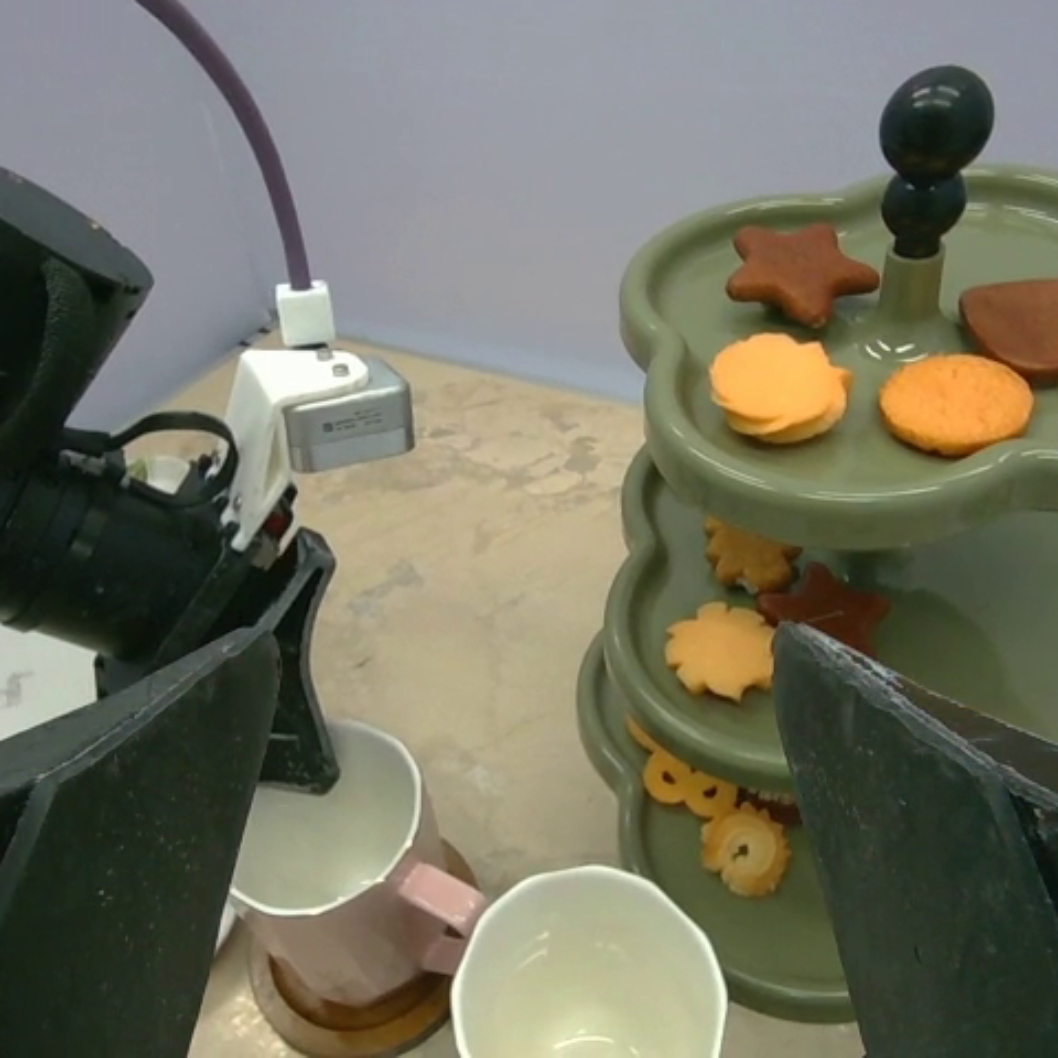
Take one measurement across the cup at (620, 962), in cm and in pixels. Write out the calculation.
Real size: about 7.9 cm
Endpoints: (463, 962), (717, 962)
Apparent size = 717 - 463 = 254 px
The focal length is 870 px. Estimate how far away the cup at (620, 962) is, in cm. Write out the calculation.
Distance from the camera = focal length * real size / apparent size = 870 * 7.9 / 254 = 27.1 cm
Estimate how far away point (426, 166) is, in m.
0.724
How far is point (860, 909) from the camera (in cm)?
11.1
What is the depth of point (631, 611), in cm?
35.6
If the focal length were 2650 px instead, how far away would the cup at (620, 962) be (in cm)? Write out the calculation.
Distance from the camera = focal length * real size / apparent size = 2650 * 7.9 / 254 = 82.4 cm
